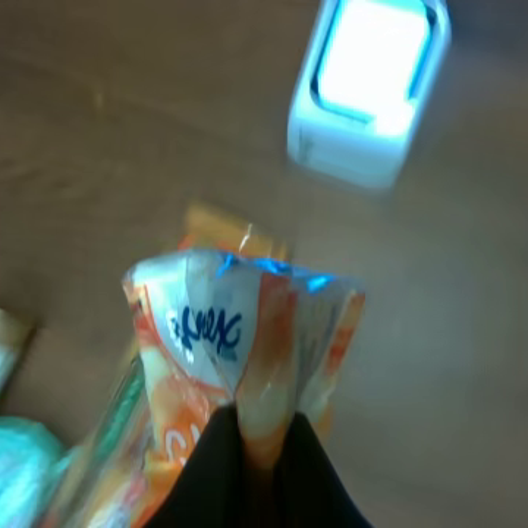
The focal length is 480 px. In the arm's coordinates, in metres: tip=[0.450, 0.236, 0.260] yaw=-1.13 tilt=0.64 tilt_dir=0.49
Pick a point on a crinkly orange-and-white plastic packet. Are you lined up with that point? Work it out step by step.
Crinkly orange-and-white plastic packet: at (247, 321)
Going straight down, the gripper lands at: (266, 436)
Error right in the image ~ -0.003 m
Error up in the image ~ 0.021 m
Image right, in the arm's axes = (cos(yaw), sin(yaw)) = (cos(-1.13), sin(-1.13)) = (0.427, -0.904)
Image up, in the arm's axes = (-sin(yaw), cos(yaw)) = (0.904, 0.427)
Move = error right * image right + error up * image up = -0.003 * (0.427, -0.904) + 0.021 * (0.904, 0.427) = (0.018, 0.012) m
Goal = tip + move = (0.450, 0.236) + (0.018, 0.012) = (0.468, 0.248) m
Length of the move = sqrt(0.018**2 + 0.012**2) = 0.022 m
Lined up (within 0.02 m)? 0.022 >= 0.02, so no
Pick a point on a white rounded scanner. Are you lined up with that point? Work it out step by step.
White rounded scanner: at (380, 38)
Going straight down, the gripper lands at: (266, 436)
Error right in the image ~ 0.069 m
Error up in the image ~ 0.233 m
Image right, in the arm's axes = (cos(yaw), sin(yaw)) = (cos(-1.13), sin(-1.13)) = (0.427, -0.904)
Image up, in the arm's axes = (-sin(yaw), cos(yaw)) = (0.904, 0.427)
Move = error right * image right + error up * image up = 0.069 * (0.427, -0.904) + 0.233 * (0.904, 0.427) = (0.240, 0.037) m
Goal = tip + move = (0.450, 0.236) + (0.240, 0.037) = (0.690, 0.273) m
Length of the move = sqrt(0.240**2 + 0.037**2) = 0.243 m
Lined up (within 0.02 m)? 0.243 >= 0.02, so no
